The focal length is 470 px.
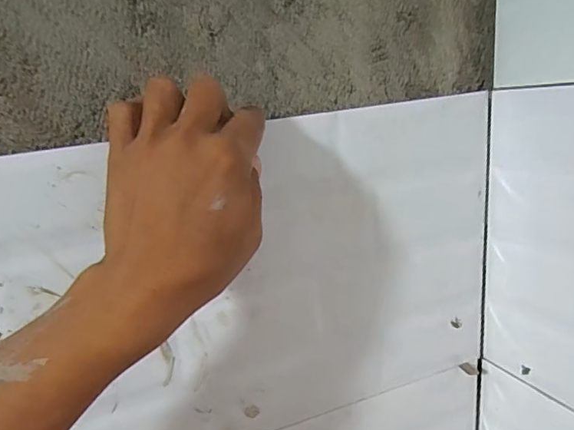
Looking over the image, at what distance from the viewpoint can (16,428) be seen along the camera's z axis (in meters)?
0.171

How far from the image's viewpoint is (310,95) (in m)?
0.370

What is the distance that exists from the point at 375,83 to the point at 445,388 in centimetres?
29.4

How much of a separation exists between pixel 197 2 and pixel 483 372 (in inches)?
16.77

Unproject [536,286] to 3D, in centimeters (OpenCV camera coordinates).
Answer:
(20.2, 5.9, 40.9)

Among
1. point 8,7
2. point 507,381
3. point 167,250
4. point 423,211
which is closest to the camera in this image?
point 167,250

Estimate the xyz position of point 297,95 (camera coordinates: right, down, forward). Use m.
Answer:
(0.006, -0.089, 0.365)

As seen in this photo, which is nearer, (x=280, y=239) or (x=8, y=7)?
(x=8, y=7)

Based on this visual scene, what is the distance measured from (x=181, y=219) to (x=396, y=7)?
0.269m

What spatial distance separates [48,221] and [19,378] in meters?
0.127

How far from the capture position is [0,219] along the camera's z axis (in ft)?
0.879

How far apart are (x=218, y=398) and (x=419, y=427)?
218 mm

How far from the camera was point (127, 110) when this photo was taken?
0.265 m

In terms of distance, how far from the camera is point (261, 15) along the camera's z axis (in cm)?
34.3

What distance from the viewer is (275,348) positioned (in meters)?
0.368

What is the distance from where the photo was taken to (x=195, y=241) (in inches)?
8.92

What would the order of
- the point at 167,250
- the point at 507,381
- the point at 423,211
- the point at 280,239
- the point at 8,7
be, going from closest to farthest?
the point at 167,250 < the point at 8,7 < the point at 280,239 < the point at 423,211 < the point at 507,381

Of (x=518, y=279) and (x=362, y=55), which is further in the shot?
(x=518, y=279)

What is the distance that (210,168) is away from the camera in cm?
23.6

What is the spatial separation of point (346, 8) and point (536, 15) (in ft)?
0.445

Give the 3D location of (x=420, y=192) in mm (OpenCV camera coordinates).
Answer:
(108, -18, 406)

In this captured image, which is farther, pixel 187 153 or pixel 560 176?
pixel 560 176

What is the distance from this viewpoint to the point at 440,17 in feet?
1.354
